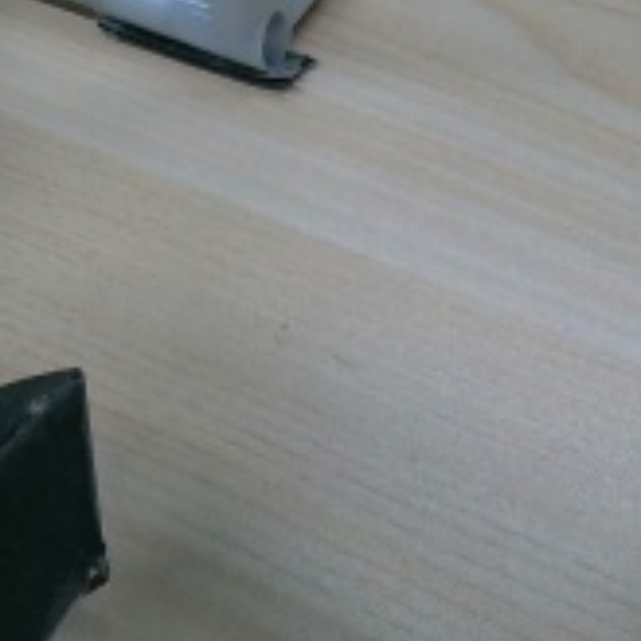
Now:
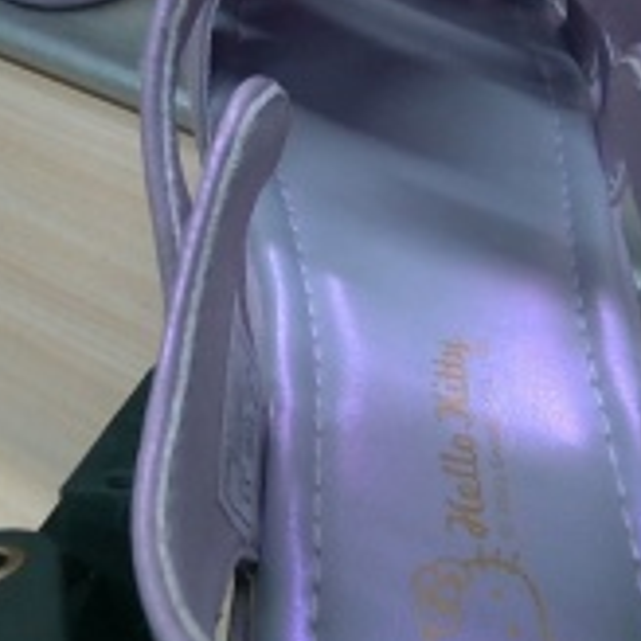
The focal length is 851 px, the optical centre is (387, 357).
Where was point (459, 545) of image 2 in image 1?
out of view
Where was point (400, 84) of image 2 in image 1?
out of view
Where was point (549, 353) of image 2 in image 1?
out of view
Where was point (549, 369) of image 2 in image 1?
out of view
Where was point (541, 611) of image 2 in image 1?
out of view
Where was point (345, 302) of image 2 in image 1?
out of view
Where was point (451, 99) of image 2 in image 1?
out of view
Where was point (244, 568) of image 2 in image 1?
out of view
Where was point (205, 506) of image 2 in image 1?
out of view
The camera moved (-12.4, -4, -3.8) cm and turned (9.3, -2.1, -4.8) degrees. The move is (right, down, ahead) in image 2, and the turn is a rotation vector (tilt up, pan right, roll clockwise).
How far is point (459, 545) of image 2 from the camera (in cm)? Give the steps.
In image 1: out of view, so can't triangulate
Depth ≈ 9.1 cm
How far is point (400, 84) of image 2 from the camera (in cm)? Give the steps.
In image 1: out of view, so can't triangulate
Depth ≈ 13.4 cm
